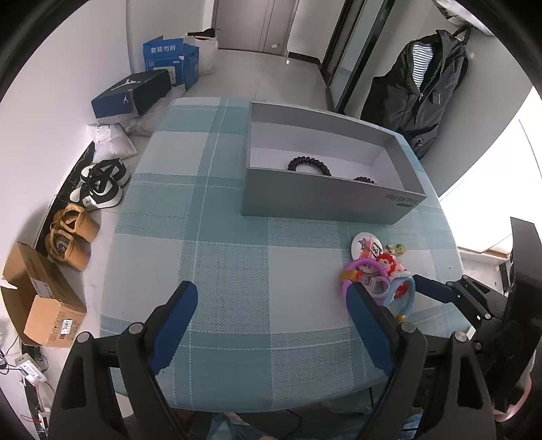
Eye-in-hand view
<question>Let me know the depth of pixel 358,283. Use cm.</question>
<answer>About 10.3 centimeters from the camera.</answer>
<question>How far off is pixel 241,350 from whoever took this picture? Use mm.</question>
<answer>Pixel 241,350 sits about 137 millimeters away.</answer>
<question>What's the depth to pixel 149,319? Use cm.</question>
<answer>Somewhere near 7.1 centimeters.</answer>
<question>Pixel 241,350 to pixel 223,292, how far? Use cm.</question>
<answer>Around 4.7 centimeters, point to point.</answer>
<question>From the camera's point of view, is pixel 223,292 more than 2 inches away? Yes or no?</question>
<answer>Yes</answer>
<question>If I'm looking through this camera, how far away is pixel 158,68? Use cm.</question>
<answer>That's 81.2 centimeters.</answer>
